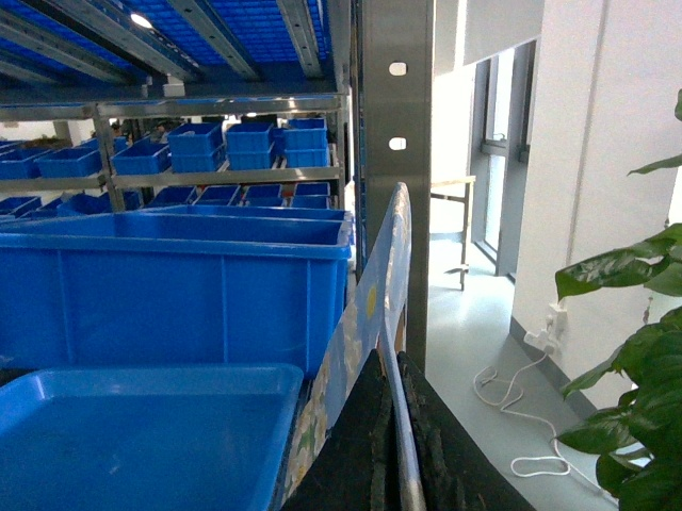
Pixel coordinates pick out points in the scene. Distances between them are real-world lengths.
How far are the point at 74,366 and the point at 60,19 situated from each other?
0.554 m

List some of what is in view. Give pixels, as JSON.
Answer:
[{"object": "flower gift bag", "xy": [367, 310]}]

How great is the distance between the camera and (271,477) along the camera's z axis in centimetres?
33.1

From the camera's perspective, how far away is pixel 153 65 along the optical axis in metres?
0.880

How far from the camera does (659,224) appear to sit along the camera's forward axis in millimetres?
1138

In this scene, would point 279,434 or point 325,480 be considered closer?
point 325,480

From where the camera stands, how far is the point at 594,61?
1.368 metres

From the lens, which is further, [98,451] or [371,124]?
[98,451]

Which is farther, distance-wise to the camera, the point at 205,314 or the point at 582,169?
the point at 582,169

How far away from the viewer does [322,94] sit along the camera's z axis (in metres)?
1.005

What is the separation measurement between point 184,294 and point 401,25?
0.367 meters

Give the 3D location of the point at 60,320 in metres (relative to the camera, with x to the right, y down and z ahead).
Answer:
(-0.346, 0.070, 0.506)

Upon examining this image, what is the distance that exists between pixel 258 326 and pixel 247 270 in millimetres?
69

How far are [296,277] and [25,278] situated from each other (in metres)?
0.320

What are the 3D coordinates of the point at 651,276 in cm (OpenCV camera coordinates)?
(60.3, 2.8, 84.2)

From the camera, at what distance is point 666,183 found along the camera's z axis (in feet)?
3.628

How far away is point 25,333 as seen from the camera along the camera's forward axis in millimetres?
512

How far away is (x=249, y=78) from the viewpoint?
38.08 inches
